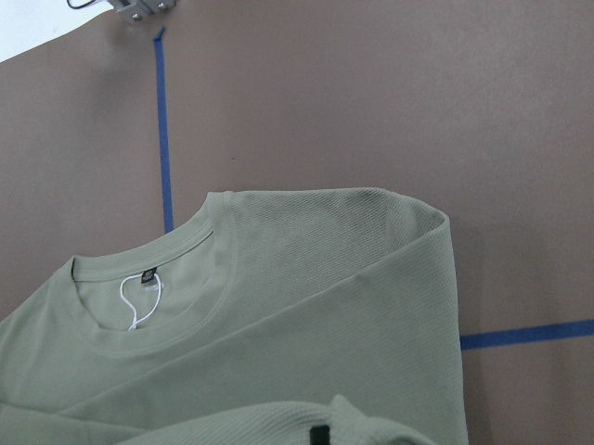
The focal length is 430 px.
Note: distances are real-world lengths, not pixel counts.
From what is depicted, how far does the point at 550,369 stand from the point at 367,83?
25.9 cm

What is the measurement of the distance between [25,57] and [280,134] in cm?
37.5

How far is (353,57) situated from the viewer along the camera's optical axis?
38.2 cm

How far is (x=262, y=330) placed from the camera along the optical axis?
1.169 feet

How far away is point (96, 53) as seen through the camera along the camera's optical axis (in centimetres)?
49.1

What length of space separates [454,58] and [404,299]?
0.200 meters

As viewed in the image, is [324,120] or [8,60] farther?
[8,60]

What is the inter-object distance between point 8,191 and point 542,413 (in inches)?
22.12

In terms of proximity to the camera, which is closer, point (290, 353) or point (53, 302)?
point (290, 353)

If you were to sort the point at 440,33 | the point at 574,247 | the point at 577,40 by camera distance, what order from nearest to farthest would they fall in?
the point at 574,247
the point at 577,40
the point at 440,33

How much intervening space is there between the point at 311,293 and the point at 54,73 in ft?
1.353

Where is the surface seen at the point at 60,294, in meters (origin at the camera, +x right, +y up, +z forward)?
(-0.240, -0.074, 0.434)

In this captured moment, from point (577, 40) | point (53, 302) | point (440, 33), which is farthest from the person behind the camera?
point (53, 302)

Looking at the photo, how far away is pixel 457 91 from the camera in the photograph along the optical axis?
34.5 centimetres

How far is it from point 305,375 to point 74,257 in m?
0.269

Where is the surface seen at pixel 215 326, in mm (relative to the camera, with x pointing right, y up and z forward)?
(-71, -91, 371)

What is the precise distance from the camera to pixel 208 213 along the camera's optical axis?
0.397m

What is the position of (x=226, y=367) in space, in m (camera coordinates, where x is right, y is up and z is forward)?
(-0.060, -0.123, 0.360)

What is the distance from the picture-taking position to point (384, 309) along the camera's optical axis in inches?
12.94

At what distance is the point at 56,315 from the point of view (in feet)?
1.414

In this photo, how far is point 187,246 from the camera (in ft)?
1.304

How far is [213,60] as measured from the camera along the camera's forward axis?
43.3 cm

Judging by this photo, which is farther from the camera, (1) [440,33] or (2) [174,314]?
(2) [174,314]
